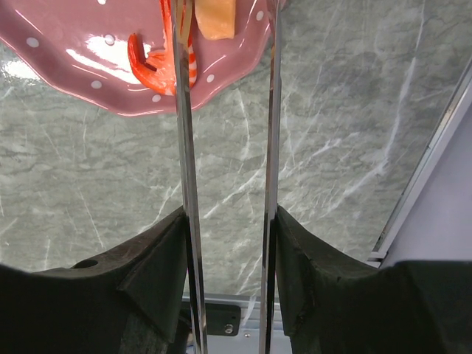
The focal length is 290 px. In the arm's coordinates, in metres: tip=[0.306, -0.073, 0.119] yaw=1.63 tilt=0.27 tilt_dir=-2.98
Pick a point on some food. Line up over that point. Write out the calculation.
Food: at (151, 63)
Going straight down, the gripper lands at: (239, 122)
Offset right in the image ≈ -0.059 m
Offset up in the image ≈ 0.052 m
Image right, in the arm's axes = (cos(yaw), sin(yaw)) = (cos(1.63), sin(1.63)) = (-0.059, 0.998)
Image up, in the arm's axes = (-sin(yaw), cos(yaw)) = (-0.998, -0.059)
Move = offset right × image right + offset up × image up = -0.059 × (-0.059, 0.998) + 0.052 × (-0.998, -0.059) = (-0.048, -0.062) m
Target = tip + move = (0.306, -0.073) + (-0.048, -0.062) = (0.258, -0.135) m
Length of the move = √((-0.048)² + (-0.062)²) = 0.078 m
Lined up before the move (within 0.02 m)? 0.078 ≥ 0.02, so no
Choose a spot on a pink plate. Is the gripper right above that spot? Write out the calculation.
Pink plate: at (110, 99)
Going straight down, the gripper lands at: (239, 122)
Offset right in the image ≈ -0.093 m
Offset up in the image ≈ 0.026 m
Image right, in the arm's axes = (cos(yaw), sin(yaw)) = (cos(1.63), sin(1.63)) = (-0.059, 0.998)
Image up, in the arm's axes = (-sin(yaw), cos(yaw)) = (-0.998, -0.059)
Move = offset right × image right + offset up × image up = -0.093 × (-0.059, 0.998) + 0.026 × (-0.998, -0.059) = (-0.020, -0.094) m
Target = tip + move = (0.306, -0.073) + (-0.020, -0.094) = (0.286, -0.167) m
Length of the move = √((-0.020)² + (-0.094)²) = 0.096 m
Lined up (within 0.02 m)? 0.096 ≥ 0.02, so no
